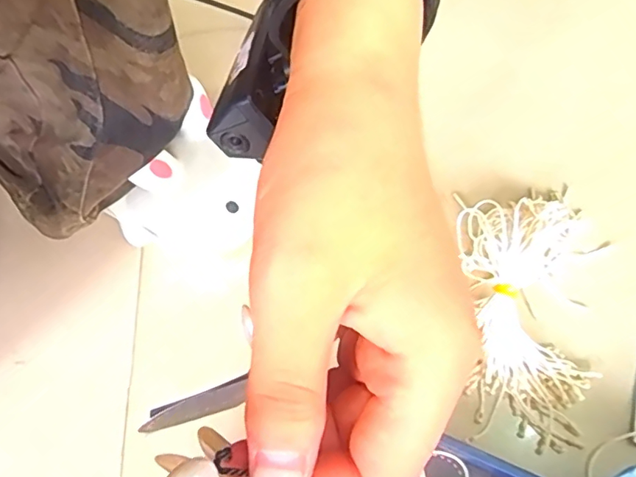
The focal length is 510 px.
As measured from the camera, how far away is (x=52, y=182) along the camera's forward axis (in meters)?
0.320

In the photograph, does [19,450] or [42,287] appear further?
[42,287]

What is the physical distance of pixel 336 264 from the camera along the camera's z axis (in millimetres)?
109

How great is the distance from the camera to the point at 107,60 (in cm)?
23.0

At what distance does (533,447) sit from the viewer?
312 mm

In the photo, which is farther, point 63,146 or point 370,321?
point 63,146

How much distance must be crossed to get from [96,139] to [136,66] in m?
0.081

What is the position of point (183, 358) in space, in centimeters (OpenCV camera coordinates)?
(-9.4, 8.4, 35.7)

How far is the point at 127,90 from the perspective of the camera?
0.814ft

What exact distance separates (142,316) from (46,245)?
10.8cm

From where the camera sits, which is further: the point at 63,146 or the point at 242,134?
the point at 63,146

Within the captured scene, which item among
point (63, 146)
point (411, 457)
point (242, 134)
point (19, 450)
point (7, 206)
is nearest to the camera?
point (411, 457)

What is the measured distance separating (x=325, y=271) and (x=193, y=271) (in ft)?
0.944

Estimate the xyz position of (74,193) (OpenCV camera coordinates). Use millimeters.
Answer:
(-146, -27, 306)

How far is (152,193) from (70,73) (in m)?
0.110

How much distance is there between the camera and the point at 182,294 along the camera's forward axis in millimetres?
376

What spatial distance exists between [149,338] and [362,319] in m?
0.284

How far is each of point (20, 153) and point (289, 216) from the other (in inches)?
11.67

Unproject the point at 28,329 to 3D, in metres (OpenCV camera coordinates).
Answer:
(-0.212, 0.066, 0.374)

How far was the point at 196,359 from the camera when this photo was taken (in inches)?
14.02

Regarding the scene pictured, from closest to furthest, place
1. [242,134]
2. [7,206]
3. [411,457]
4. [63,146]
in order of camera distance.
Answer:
[411,457] → [242,134] → [63,146] → [7,206]

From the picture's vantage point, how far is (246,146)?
199 millimetres

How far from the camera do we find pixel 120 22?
0.645ft
